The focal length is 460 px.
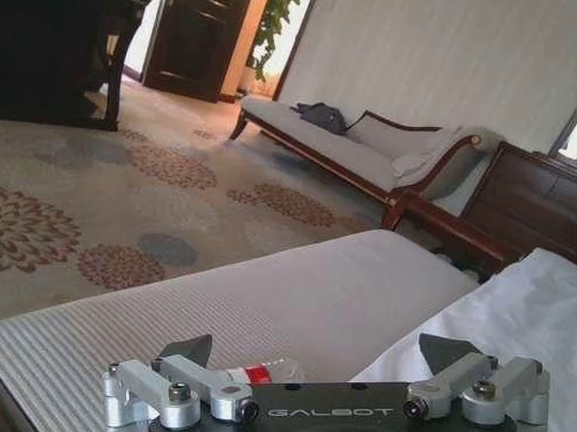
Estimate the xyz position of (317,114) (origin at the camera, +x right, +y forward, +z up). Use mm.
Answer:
(244, 3850, 840)

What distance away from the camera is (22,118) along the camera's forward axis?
2466 mm

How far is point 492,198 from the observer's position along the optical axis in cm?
300.0

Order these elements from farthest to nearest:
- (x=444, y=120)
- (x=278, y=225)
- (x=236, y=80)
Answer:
(x=236, y=80) → (x=444, y=120) → (x=278, y=225)

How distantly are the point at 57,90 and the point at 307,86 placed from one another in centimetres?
219.5

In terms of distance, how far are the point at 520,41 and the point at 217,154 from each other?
7.556 ft

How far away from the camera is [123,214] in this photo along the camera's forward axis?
197.5cm

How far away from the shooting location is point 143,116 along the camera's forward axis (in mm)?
3488

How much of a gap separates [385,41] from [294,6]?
1845mm

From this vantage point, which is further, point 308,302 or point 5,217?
point 5,217

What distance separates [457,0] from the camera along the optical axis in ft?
11.478

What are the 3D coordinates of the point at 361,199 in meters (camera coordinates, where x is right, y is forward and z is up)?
(0.595, 3.718, 0.133)

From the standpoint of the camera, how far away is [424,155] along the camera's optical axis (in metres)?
3.096

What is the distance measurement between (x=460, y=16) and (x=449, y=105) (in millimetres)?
656

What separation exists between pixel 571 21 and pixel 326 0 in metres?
1.961

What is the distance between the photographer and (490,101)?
3393 mm

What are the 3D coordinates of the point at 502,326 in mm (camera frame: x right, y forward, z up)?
(393, 821, -203)

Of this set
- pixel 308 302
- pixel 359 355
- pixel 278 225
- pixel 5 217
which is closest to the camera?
pixel 359 355

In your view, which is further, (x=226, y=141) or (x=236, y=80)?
(x=236, y=80)

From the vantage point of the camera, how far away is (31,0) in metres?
2.278

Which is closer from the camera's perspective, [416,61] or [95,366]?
[95,366]

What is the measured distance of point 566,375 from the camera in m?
0.706

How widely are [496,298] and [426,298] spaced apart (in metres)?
0.281
